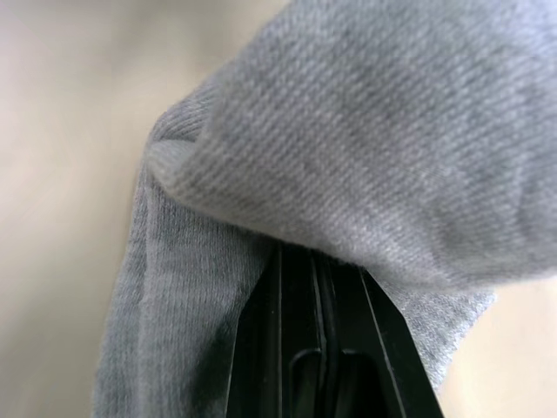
The front-to-back separation from the surface at 317,29 back to the surface at 139,287 is 0.03 m.
The real-world distance between the surface at 486,306 and the surface at 317,29 is approximately 0.08 m.
As far as I can tell, the surface at 187,346 is 0.07 m from the camera.
The straight-line distance between the surface at 151,266 and the surface at 187,346 is 0.02 m.
The image puts the surface at 151,266 at a depth of 0.08 m.
Seen from the camera, the surface at 139,355 lies at a depth of 0.07 m.
The camera depth at the surface at 122,236 is 0.08 m.
